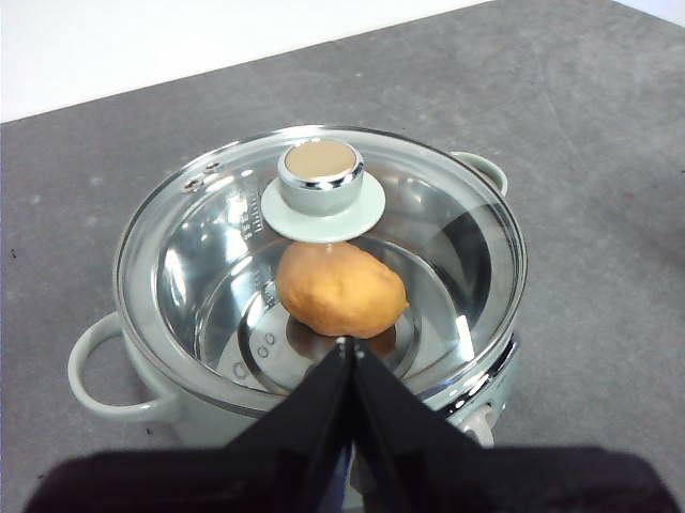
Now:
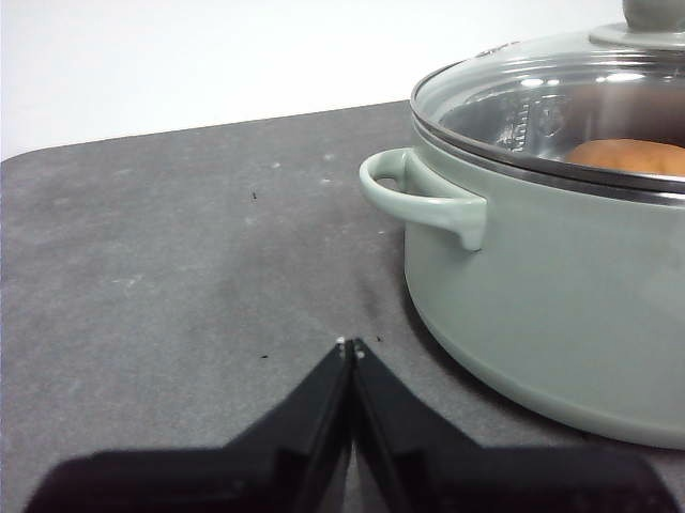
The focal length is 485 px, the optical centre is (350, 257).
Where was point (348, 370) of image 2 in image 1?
on the gripper
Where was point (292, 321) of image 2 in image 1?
[65, 426]
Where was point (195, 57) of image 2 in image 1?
out of view
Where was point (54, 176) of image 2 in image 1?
out of view
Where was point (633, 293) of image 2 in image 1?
hidden
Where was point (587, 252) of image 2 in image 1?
hidden
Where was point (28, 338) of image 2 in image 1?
out of view
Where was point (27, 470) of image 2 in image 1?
out of view
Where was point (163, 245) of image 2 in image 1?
out of view
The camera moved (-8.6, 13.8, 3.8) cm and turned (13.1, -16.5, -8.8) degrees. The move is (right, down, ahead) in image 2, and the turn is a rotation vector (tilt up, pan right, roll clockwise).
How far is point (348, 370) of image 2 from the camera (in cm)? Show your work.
In image 1: it moves with the camera, so can't triangulate
Estimated depth ~ 11.1 cm
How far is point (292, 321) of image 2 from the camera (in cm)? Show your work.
In image 1: (65, 426)
Lens distortion: small
Corrected for the turn = (65, 426) rotated by (-13.1, 16.5, 8.8) degrees = (183, 496)
Parallax in y = 496 - 321 = 175 px
Pixels from centre = 496 - 257 = 239 px
Depth = (focal length * move down - pixels from centre * move ahead) / parallax = (485 * 13.8 - 239 * 3.8) / 175 = (6693 - 908.2) / 175 = 5784.8 / 175 = 33.1 cm
